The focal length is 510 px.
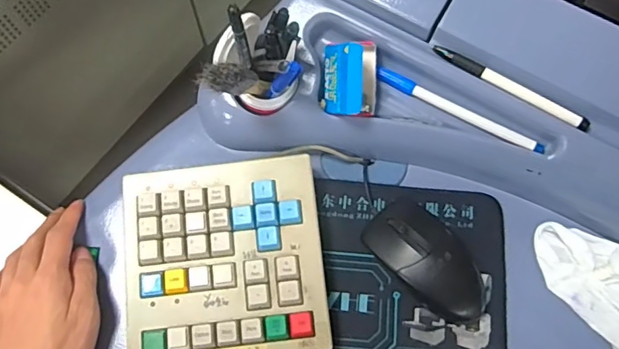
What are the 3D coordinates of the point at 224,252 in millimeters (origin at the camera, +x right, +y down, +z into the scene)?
(-67, 62, 403)

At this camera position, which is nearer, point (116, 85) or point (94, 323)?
point (94, 323)

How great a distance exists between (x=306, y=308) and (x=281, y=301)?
2.0 centimetres

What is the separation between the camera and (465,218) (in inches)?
17.29

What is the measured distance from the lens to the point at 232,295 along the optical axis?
398 millimetres

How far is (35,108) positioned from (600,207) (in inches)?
34.11

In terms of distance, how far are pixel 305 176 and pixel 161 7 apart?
720 millimetres

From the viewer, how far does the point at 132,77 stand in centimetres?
103.7

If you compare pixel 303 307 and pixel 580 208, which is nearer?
pixel 303 307

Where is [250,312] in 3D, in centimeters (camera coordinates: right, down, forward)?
(-4.5, 10.6, 39.3)

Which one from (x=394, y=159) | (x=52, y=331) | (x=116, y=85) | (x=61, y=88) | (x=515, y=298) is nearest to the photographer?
(x=52, y=331)

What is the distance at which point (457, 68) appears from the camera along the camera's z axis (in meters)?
0.421

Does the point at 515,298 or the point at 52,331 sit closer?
the point at 52,331

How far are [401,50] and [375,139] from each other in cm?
8.4

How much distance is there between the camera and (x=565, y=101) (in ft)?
1.306

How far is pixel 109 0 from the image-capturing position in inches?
34.72

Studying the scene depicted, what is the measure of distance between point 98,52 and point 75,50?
5.2 cm

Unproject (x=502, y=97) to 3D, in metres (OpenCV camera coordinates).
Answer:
(0.157, -0.063, 0.416)

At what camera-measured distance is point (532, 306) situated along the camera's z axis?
1.371 ft

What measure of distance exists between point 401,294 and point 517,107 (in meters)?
0.179

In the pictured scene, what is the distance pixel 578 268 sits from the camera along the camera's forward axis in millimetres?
417

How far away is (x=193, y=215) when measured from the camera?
0.409 metres

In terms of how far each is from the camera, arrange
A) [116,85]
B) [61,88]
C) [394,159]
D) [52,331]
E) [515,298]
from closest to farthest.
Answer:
[52,331]
[515,298]
[394,159]
[61,88]
[116,85]
